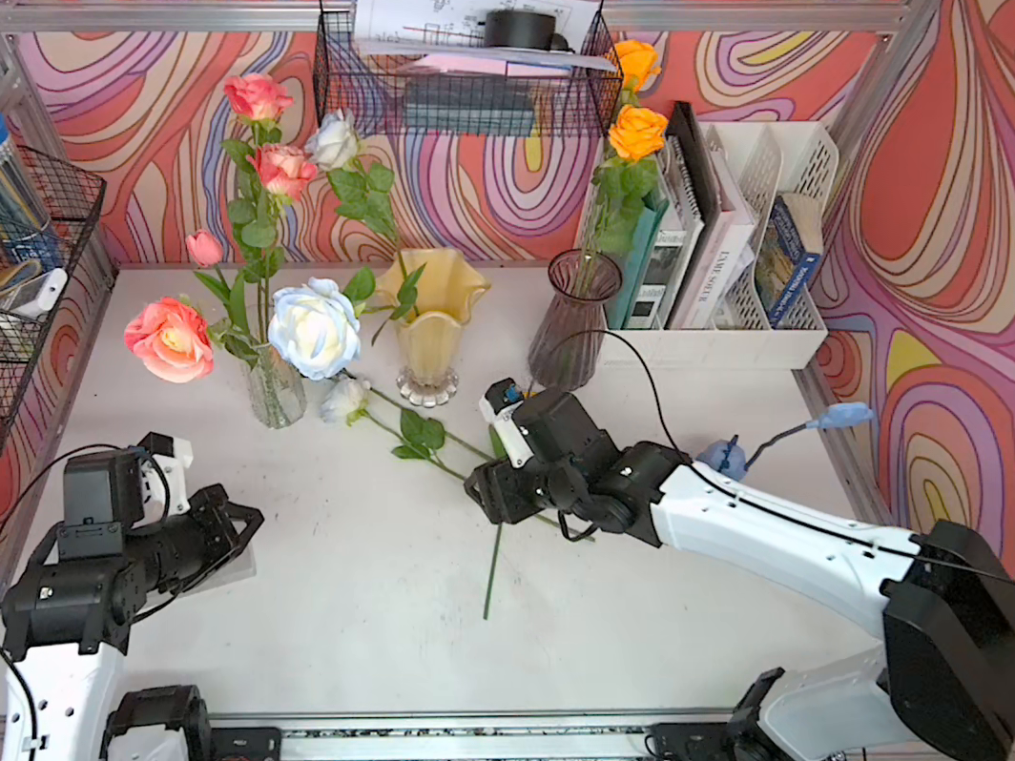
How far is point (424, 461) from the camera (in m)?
0.983
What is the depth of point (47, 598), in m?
0.492
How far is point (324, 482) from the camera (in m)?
0.972
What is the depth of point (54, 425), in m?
1.081
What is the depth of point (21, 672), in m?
0.463
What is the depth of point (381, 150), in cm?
109.9
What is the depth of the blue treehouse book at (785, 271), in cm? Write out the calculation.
Edge pixels: (769, 323), (801, 219)
Actual size ≈ 16.1 cm
Size in pixels = √((801 − 769)² + (323 − 219)²) = 109 px
Focal length ≈ 700 px
Distance = focal length × actual size / size in pixels = 700 × 16.1 / 109 = 103.4 cm
